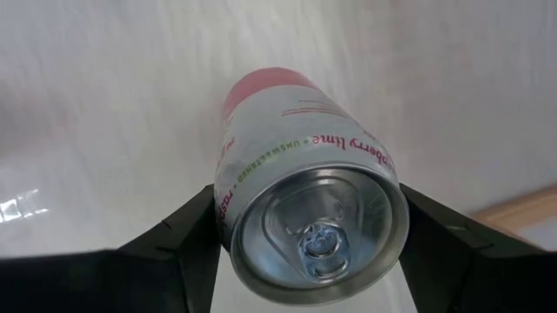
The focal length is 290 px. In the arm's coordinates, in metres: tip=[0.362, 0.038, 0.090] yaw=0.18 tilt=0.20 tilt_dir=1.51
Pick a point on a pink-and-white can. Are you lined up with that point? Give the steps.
Pink-and-white can: pixel (310, 216)
Spot straight below the gripper: (305, 204)
Gap right in the picture: about -0.002 m
Gap up in the picture: about 0.004 m
Picture right, in the arm's axes = (cos(yaw), sin(yaw)) = (cos(0.18), sin(0.18)) = (0.984, 0.179)
Picture up, in the arm's axes = (-sin(yaw), cos(yaw)) = (-0.179, 0.984)
Move = gap right * picture right + gap up * picture up = -0.002 * (0.984, 0.179) + 0.004 * (-0.179, 0.984) = (-0.003, 0.004) m
New position = tip + move = (0.362, 0.038) + (-0.003, 0.004) = (0.359, 0.042) m
Distance to move = sqrt((-0.003)^2 + 0.004^2) = 0.005 m
Lined up (within 0.02 m)? 0.005 < 0.02, so yes
